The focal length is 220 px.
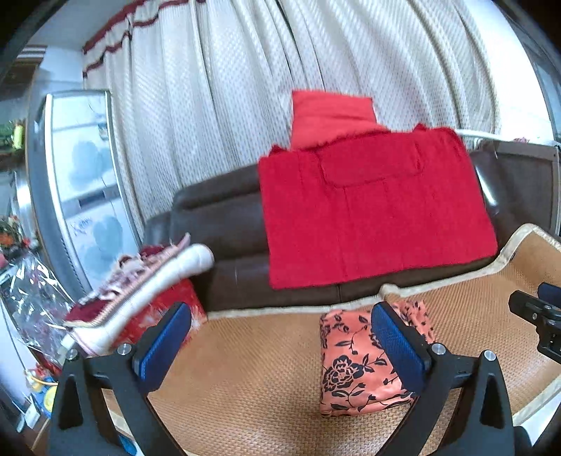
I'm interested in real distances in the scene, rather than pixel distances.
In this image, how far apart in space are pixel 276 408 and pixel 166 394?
295 mm

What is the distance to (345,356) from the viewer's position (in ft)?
1.166

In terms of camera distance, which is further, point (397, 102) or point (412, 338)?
point (397, 102)

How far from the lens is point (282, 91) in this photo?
864 millimetres

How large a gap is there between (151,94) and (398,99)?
1352 mm

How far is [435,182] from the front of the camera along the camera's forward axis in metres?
0.601

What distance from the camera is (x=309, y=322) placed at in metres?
0.595

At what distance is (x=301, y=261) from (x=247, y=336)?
0.296 metres

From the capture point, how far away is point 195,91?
0.867m

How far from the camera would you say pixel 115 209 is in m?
0.977

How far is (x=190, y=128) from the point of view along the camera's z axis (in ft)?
3.132

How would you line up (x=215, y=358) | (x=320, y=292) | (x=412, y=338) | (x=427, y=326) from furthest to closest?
(x=320, y=292), (x=215, y=358), (x=427, y=326), (x=412, y=338)

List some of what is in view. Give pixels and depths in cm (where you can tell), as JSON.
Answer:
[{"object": "red cloth", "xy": [372, 210], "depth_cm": 67.1}, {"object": "woven mat", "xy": [252, 379], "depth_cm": 41.9}, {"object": "fridge", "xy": [77, 182]}]

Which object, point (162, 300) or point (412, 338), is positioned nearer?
point (412, 338)

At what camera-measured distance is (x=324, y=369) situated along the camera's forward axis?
0.353 m

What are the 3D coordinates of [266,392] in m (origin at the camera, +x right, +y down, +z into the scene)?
(-0.026, 0.317, 0.371)

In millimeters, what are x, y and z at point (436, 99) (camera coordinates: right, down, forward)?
(815, -731, 707)

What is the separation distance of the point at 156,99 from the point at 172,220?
72.8 centimetres
